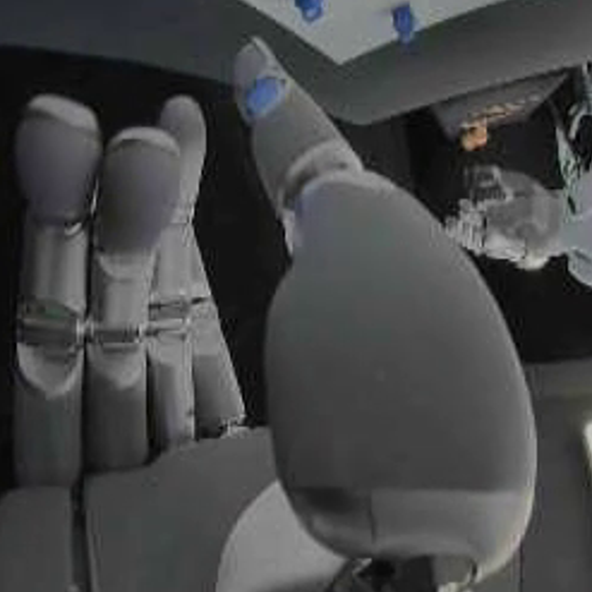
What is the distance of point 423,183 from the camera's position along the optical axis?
2334 mm

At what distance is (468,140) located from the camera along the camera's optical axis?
1.828 metres

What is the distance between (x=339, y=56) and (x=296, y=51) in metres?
0.054

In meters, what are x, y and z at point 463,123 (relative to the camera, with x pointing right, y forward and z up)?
(1.030, 1.688, 0.786)

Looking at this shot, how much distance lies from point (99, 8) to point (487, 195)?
0.377 m

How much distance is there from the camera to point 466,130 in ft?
5.995

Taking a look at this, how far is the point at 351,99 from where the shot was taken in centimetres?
51.6

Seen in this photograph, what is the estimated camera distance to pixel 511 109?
4.806 ft

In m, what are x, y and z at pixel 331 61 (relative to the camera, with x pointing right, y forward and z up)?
(0.049, 0.343, 0.223)

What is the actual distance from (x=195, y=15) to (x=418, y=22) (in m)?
0.223

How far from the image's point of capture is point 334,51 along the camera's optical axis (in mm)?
307

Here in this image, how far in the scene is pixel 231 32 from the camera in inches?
9.20

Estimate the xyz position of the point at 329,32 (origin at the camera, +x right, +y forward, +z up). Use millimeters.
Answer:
(38, 263, 198)

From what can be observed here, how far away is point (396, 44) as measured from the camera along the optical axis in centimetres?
33.1

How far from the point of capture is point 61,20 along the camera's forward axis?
0.460 ft

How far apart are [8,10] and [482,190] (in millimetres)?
428
